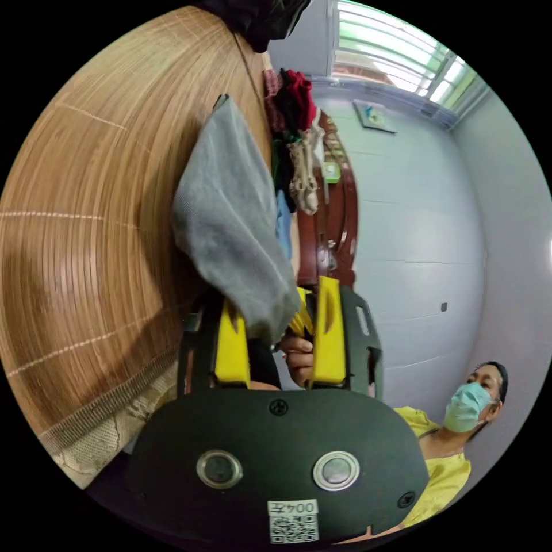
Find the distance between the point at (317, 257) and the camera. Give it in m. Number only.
1.2
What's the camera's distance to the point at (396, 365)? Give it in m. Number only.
1.4
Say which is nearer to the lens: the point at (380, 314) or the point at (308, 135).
point at (308, 135)
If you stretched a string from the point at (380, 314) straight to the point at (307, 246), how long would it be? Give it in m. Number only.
0.9
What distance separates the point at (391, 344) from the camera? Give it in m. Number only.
1.4
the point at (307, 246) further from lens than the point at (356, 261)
no
